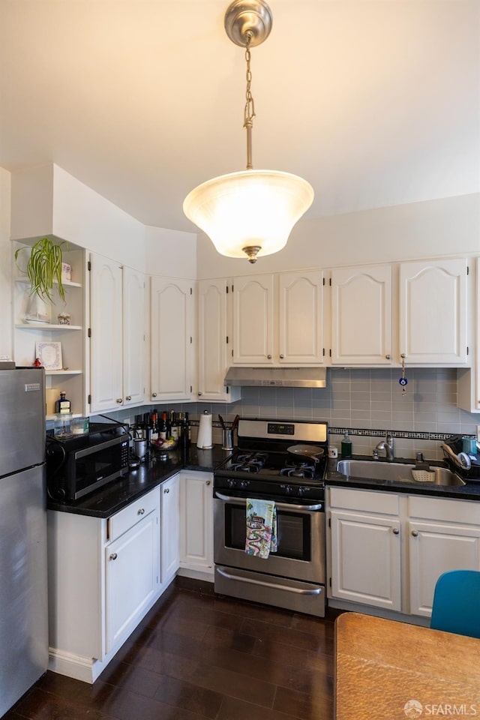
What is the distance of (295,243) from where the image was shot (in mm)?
2617

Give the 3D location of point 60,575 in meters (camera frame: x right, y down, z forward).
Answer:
(-0.98, 1.18, 1.79)

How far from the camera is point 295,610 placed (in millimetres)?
2193

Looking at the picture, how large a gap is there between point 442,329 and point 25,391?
8.33 ft

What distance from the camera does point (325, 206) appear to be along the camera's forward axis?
7.95 feet

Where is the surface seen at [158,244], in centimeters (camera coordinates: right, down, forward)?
(-69, -97, 279)

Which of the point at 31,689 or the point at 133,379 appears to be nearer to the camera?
the point at 31,689

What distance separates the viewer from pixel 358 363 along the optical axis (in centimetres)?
243

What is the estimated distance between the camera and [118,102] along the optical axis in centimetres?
143

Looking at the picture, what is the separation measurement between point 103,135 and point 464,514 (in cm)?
287

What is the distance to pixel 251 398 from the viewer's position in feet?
9.80

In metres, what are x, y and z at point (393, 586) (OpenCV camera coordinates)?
(0.96, 1.43, 2.07)

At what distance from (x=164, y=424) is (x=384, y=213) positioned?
2462mm

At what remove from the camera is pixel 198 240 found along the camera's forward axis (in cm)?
290

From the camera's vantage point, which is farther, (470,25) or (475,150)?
(475,150)

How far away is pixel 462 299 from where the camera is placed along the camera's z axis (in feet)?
7.27

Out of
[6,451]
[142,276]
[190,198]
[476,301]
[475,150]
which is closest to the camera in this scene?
[190,198]

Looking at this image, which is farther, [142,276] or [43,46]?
[142,276]

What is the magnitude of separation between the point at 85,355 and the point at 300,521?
1.79 meters

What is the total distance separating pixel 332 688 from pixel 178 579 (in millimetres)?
1248

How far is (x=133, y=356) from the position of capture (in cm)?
256

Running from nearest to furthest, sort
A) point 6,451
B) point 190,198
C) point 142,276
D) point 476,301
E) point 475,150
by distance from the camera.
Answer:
1. point 190,198
2. point 6,451
3. point 475,150
4. point 476,301
5. point 142,276

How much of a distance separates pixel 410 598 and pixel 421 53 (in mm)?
2758
